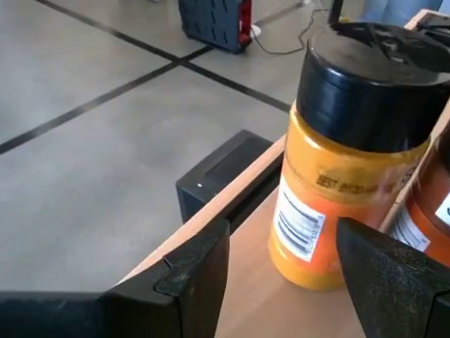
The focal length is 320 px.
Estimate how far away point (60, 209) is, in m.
1.224
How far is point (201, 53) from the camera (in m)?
2.192
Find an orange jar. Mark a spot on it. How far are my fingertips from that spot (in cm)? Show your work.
Where the fingertips would meet: pixel (280, 232), depth ≈ 11.0 cm
Orange jar: pixel (379, 74), depth ≈ 8.3 cm
Ahead = object depth - fingertip depth = 8.3 - 11.0 = -2.7 cm
Right of the fingertips ≈ 2.4 cm
Down from the fingertips ≈ -4.6 cm
Straight-line distance = √(ahead² + right² + down²) = √((-2.7)² + 2.4² + (-4.6)²) = 5.8 cm
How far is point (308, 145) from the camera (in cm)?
10.2
